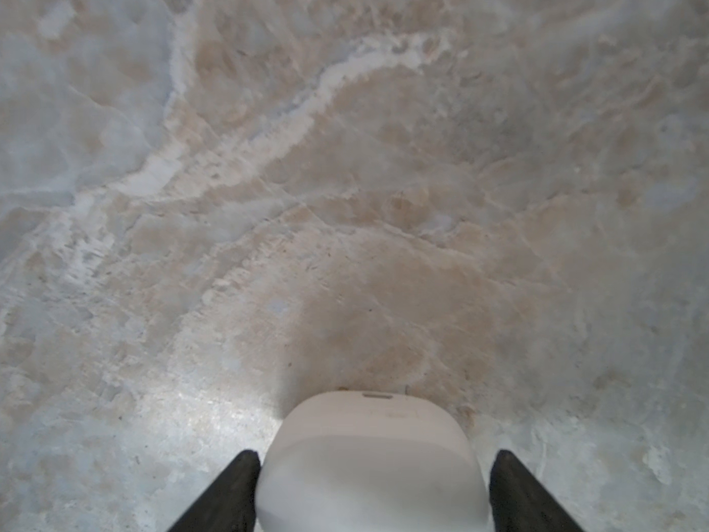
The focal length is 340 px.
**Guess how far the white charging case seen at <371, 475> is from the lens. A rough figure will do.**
78 mm

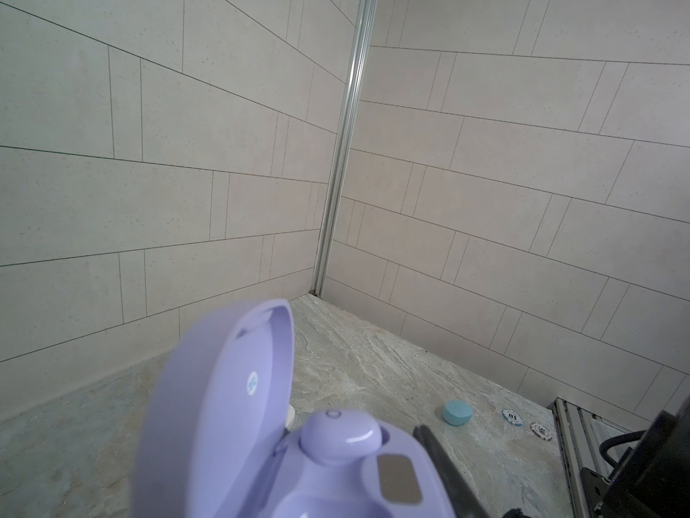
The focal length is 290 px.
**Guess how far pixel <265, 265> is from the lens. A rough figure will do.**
771 mm

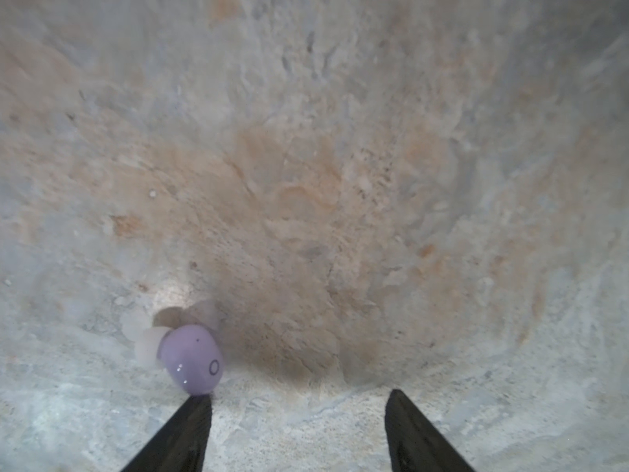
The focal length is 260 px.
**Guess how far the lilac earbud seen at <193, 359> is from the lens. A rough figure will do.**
82 mm

